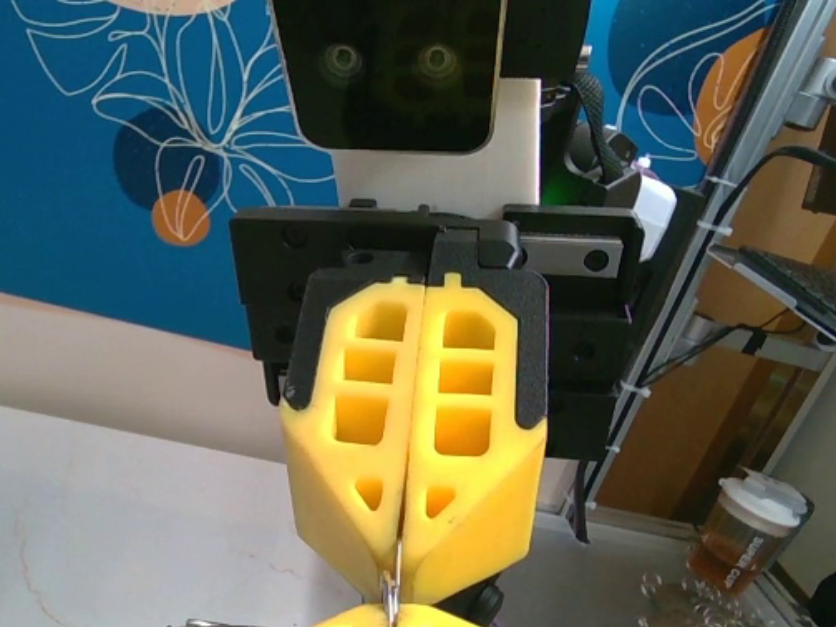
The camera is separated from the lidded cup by 31.6 in.
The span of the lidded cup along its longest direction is 6.0 in.
